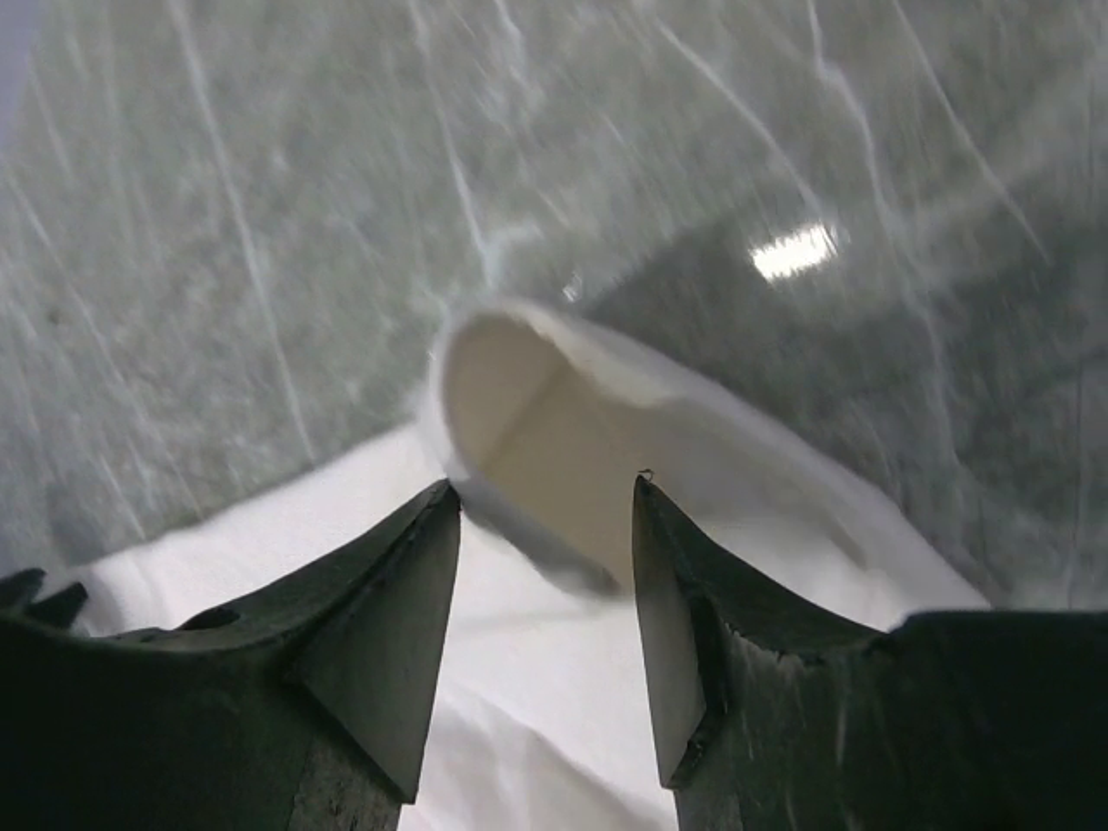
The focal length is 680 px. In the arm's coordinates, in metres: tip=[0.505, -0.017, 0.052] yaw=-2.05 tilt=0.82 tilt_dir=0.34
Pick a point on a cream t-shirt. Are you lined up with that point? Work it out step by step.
Cream t-shirt: at (572, 433)
Where the gripper would land if lowered straight down: (590, 471)
Gap right in the picture ~ -0.005 m
Gap up in the picture ~ 0.009 m
Picture right, in the arm's axes = (cos(yaw), sin(yaw)) = (cos(-2.05), sin(-2.05)) = (-0.461, -0.887)
Picture up, in the arm's axes = (-sin(yaw), cos(yaw)) = (0.887, -0.461)
Move = gap right * picture right + gap up * picture up = -0.005 * (-0.461, -0.887) + 0.009 * (0.887, -0.461) = (0.010, 0.000) m
Goal = tip + move = (0.505, -0.017) + (0.010, 0.000) = (0.515, -0.017) m
Length of the move = sqrt(0.010**2 + 0.000**2) = 0.010 m
Lined up (within 0.02 m)? 0.010 < 0.02, so yes
